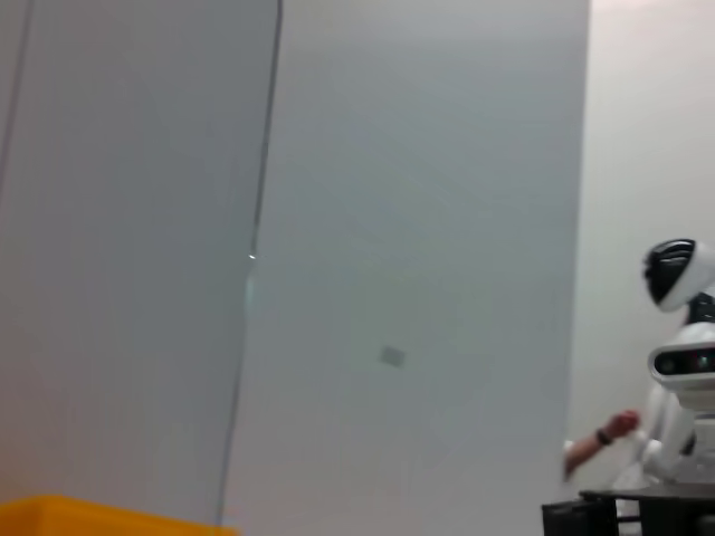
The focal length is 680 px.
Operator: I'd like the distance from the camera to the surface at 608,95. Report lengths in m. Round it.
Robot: 2.51 m
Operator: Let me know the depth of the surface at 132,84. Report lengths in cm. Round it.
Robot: 64 cm
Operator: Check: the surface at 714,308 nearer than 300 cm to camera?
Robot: yes
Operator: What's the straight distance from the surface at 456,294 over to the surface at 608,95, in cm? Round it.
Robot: 201 cm
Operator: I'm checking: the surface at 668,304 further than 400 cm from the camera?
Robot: no
